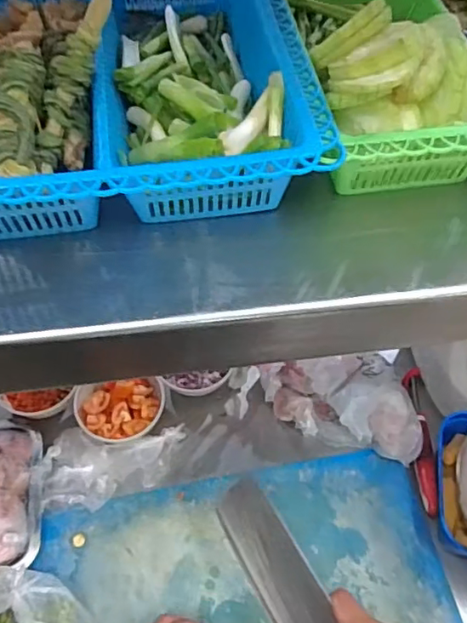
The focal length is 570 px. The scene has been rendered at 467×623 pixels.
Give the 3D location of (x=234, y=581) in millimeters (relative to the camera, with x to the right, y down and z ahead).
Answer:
(1, 298, 616)

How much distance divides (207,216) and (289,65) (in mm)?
93

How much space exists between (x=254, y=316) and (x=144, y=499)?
0.453 metres

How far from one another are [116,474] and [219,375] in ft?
0.584

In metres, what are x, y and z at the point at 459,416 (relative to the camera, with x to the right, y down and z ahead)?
(0.268, 0.126, 0.672)

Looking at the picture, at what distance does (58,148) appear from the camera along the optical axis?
30.6 centimetres

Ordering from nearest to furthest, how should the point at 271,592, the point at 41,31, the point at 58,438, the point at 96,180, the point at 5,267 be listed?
the point at 96,180 < the point at 5,267 < the point at 41,31 < the point at 271,592 < the point at 58,438

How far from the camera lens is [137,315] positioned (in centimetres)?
28.1

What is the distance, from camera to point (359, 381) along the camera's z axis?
0.695 meters

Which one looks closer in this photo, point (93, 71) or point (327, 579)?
point (93, 71)

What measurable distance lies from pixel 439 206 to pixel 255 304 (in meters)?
0.126

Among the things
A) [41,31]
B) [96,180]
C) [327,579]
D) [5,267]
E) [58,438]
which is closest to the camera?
[96,180]

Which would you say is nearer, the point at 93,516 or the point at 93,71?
the point at 93,71

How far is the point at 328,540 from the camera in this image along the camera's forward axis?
63.7cm

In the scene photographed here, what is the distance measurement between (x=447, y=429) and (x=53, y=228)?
1.754 feet

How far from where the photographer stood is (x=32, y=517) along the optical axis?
2.097ft

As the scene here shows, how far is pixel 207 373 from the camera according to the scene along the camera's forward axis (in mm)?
740

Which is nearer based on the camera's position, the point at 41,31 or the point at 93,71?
the point at 93,71

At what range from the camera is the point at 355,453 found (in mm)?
698

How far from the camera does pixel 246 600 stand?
602 mm

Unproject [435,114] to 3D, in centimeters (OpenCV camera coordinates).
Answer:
(11.2, -10.9, 32.1)

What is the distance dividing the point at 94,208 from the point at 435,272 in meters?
0.182

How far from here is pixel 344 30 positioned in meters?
0.318
